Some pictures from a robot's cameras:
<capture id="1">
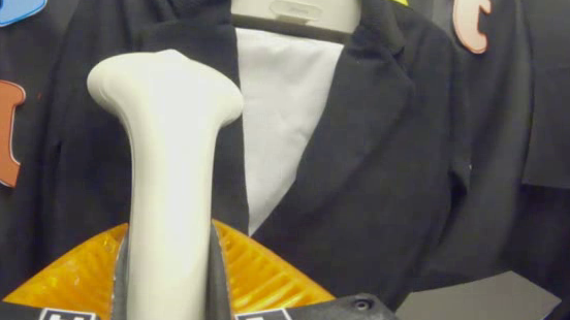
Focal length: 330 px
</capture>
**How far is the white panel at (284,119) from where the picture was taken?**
About 10.7 inches

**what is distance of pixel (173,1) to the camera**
About 9.2 inches

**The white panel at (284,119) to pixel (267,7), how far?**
About 4.6 inches

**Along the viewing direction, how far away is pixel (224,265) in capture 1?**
About 4.4 inches

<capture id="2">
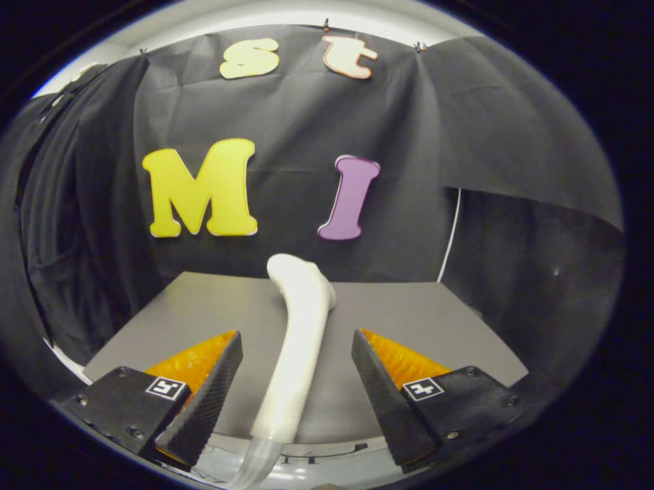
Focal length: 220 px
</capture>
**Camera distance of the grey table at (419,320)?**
About 11.3 inches

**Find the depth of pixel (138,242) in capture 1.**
About 4.4 inches

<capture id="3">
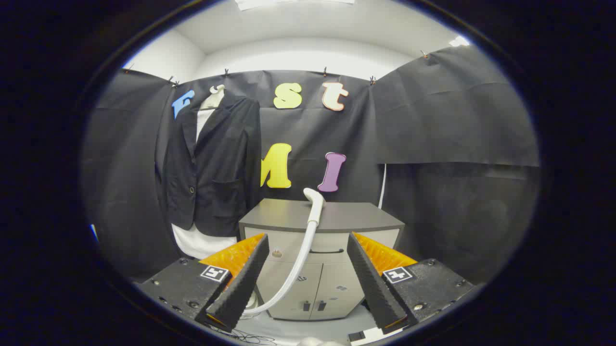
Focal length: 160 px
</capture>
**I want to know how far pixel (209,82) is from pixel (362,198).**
About 67.0 inches

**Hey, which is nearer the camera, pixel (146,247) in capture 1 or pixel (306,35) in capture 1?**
Pixel (146,247) in capture 1

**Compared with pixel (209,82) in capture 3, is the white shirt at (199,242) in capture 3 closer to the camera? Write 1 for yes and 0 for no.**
1

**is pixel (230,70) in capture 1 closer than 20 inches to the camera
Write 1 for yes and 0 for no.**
1

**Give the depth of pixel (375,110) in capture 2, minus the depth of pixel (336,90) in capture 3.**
-15.5 inches

